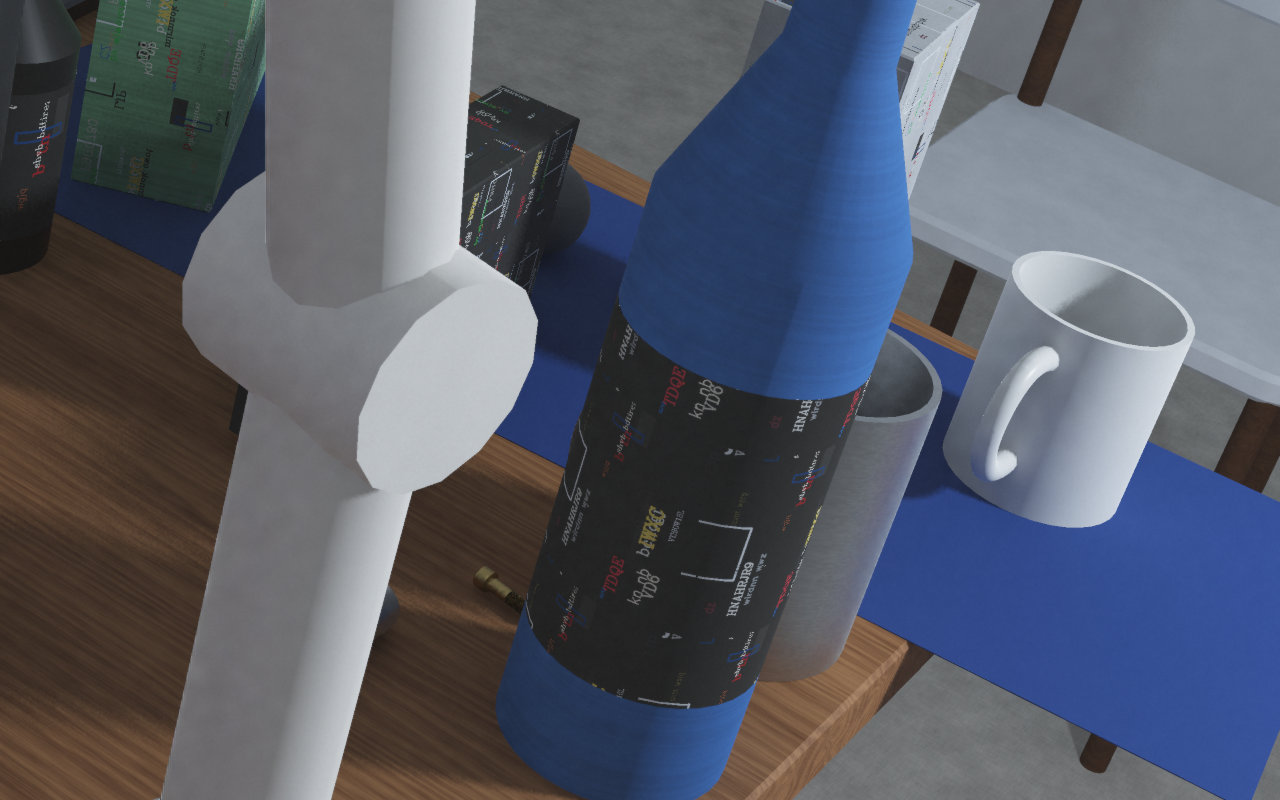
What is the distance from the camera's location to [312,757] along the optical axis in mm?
547

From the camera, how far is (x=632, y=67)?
350.3cm

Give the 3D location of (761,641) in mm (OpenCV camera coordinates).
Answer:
(36, 72, 690)

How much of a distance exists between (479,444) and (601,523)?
15.6 cm

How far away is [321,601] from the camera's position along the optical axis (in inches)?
20.46

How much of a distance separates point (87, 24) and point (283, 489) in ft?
2.073

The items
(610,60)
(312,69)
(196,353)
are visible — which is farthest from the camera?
(610,60)

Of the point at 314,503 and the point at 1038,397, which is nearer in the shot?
the point at 314,503

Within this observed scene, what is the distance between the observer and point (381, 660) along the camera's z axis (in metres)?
0.733

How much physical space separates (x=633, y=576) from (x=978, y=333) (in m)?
2.418

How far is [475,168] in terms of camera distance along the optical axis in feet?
2.791

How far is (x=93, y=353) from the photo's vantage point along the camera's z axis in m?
0.840

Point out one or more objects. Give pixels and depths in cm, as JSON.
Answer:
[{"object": "mug", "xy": [1066, 388], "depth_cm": 89.1}]

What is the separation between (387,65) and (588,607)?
0.269 metres

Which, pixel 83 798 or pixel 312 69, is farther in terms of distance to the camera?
pixel 83 798

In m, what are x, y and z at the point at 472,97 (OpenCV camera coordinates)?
(-0.082, -0.147, 1.127)

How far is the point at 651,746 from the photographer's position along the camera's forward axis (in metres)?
0.692

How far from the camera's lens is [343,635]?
0.529 meters
